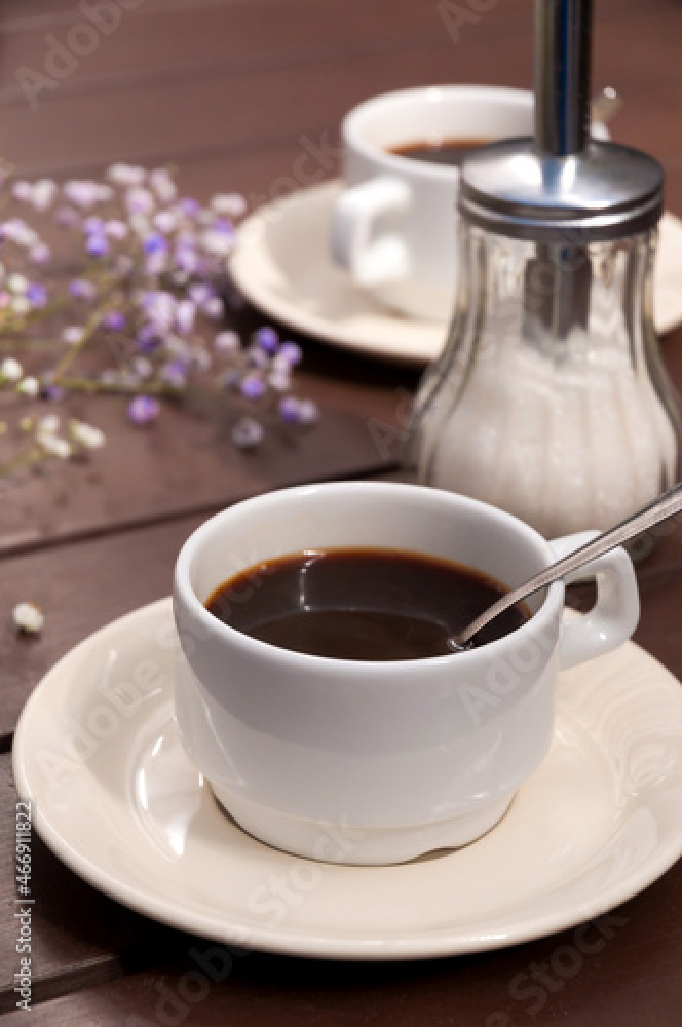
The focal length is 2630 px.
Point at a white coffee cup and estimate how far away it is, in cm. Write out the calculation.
Pixel: (379, 713)
Edges: (181, 730), (637, 615)
Size in pixels = sqrt((637 - 181)**2 + (730 - 615)**2) = 470 px
Actual size ~ 10.2 cm
Depth = focal length * actual size / size in pixels = 2630 * 10.2 / 470 = 57.1 cm
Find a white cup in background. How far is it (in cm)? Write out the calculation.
Pixel: (411, 189)
Edges: (372, 294), (452, 87)
Size in pixels = sqrt((452 - 372)**2 + (294 - 87)**2) = 222 px
Actual size ~ 7.1 cm
Depth = focal length * actual size / size in pixels = 2630 * 7.1 / 222 = 84.1 cm
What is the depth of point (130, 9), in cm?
115.6
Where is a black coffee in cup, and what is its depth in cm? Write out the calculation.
Pixel: (362, 602)
Edges: (210, 602), (526, 611)
Size in pixels = sqrt((526 - 210)**2 + (611 - 602)**2) = 316 px
Actual size ~ 7.4 cm
Depth = focal length * actual size / size in pixels = 2630 * 7.4 / 316 = 61.6 cm
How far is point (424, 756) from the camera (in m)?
0.564
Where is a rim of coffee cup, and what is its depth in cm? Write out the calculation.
Pixel: (309, 658)
Edges: (173, 576), (563, 588)
Size in pixels = sqrt((563 - 173)**2 + (588 - 576)**2) = 390 px
Actual size ~ 8.6 cm
Depth = focal length * actual size / size in pixels = 2630 * 8.6 / 390 = 58.0 cm
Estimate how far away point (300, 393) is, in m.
0.816
